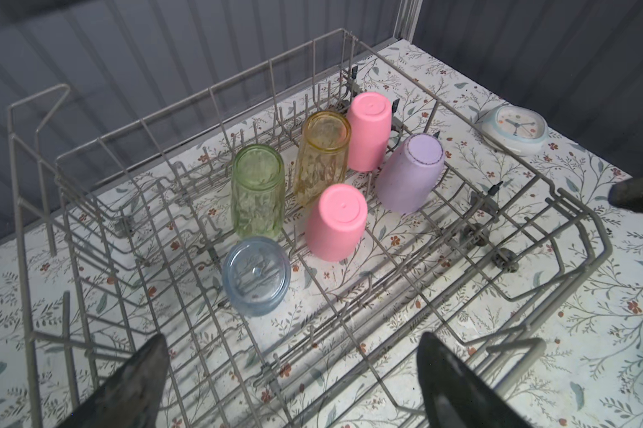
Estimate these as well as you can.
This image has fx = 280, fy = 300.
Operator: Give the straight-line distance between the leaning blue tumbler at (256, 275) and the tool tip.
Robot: 17.7 cm.
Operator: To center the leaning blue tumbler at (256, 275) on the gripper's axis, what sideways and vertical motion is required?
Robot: Left 3.0 cm, then down 10.1 cm.
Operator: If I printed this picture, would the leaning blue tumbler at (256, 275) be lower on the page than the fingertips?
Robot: No.
